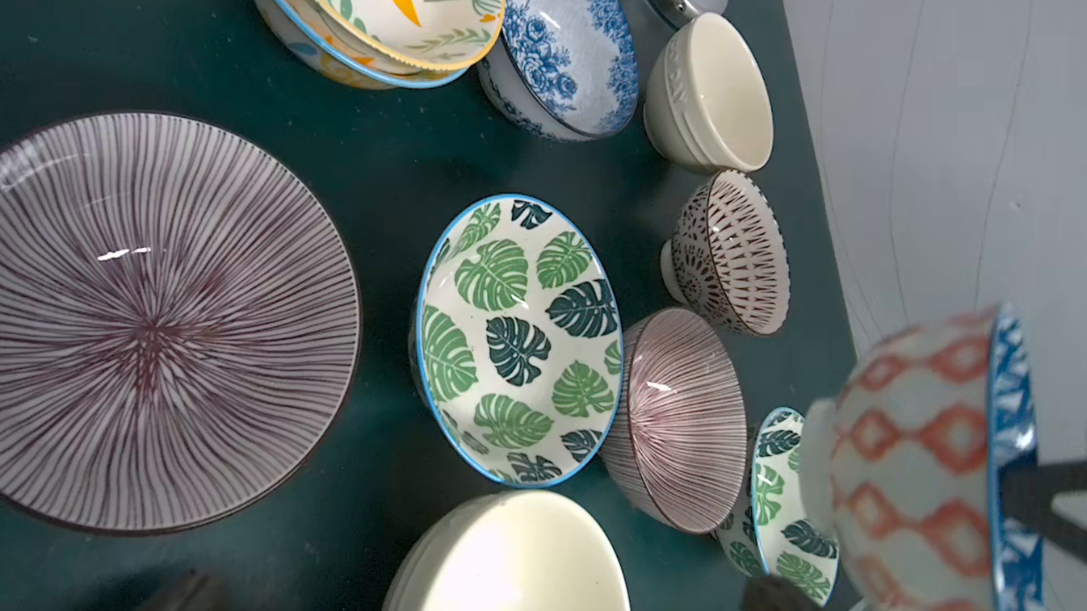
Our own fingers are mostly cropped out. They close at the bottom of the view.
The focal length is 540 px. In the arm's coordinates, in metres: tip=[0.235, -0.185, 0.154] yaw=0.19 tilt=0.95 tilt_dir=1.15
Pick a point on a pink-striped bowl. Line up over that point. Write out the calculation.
Pink-striped bowl: at (673, 451)
Spot straight below the gripper: (246, 524)
Gap right in the image ≈ 0.243 m
Gap up in the image ≈ 0.025 m
Image right, in the arm's axes = (cos(yaw), sin(yaw)) = (cos(0.19), sin(0.19)) = (0.982, 0.189)
Image up, in the arm's axes = (-sin(yaw), cos(yaw)) = (-0.189, 0.982)
Move = gap right · image right + gap up · image up = 0.243 · (0.982, 0.189) + 0.025 · (-0.189, 0.982) = (0.234, 0.070) m
New position = tip + move = (0.235, -0.185) + (0.234, 0.070) = (0.469, -0.115) m
Length of the move = √(0.234² + 0.070²) = 0.244 m
Lined up before the move (within 0.02 m)? 0.244 ≥ 0.02, so no
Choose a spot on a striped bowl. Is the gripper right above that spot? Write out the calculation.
Striped bowl: at (129, 303)
Spot straight below the gripper: (246, 524)
Gap right in the image ≈ -0.049 m
Gap up in the image ≈ 0.069 m
Image right, in the arm's axes = (cos(yaw), sin(yaw)) = (cos(0.19), sin(0.19)) = (0.982, 0.189)
Image up, in the arm's axes = (-sin(yaw), cos(yaw)) = (-0.189, 0.982)
Move = gap right · image right + gap up · image up = -0.049 · (0.982, 0.189) + 0.069 · (-0.189, 0.982) = (-0.061, 0.058) m
New position = tip + move = (0.235, -0.185) + (-0.061, 0.058) = (0.174, -0.127) m
Length of the move = √((-0.061)² + 0.058²) = 0.084 m
Lined up (within 0.02 m)? 0.084 ≥ 0.02, so no
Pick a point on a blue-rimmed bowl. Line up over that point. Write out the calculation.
Blue-rimmed bowl: at (560, 68)
Spot straight below the gripper: (246, 524)
Gap right in the image ≈ 0.149 m
Gap up in the image ≈ 0.237 m
Image right, in the arm's axes = (cos(yaw), sin(yaw)) = (cos(0.19), sin(0.19)) = (0.982, 0.189)
Image up, in the arm's axes = (-sin(yaw), cos(yaw)) = (-0.189, 0.982)
Move = gap right · image right + gap up · image up = 0.149 · (0.982, 0.189) + 0.237 · (-0.189, 0.982) = (0.102, 0.261) m
New position = tip + move = (0.235, -0.185) + (0.102, 0.261) = (0.337, 0.076) m
Length of the move = √(0.102² + 0.261²) = 0.280 m
Lined up before the move (within 0.02 m)? 0.280 ≥ 0.02, so no
